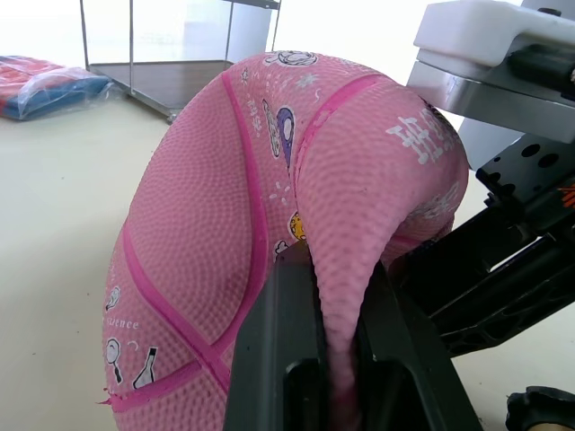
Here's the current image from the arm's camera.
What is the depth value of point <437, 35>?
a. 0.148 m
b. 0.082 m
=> b. 0.082 m
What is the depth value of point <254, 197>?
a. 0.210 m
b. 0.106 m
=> b. 0.106 m
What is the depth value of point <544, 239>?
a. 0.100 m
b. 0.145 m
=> a. 0.100 m
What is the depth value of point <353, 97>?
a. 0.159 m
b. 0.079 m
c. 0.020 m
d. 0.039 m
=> b. 0.079 m
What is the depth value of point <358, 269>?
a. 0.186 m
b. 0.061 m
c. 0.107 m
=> b. 0.061 m
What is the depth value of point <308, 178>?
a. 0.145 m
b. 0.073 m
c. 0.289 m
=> b. 0.073 m
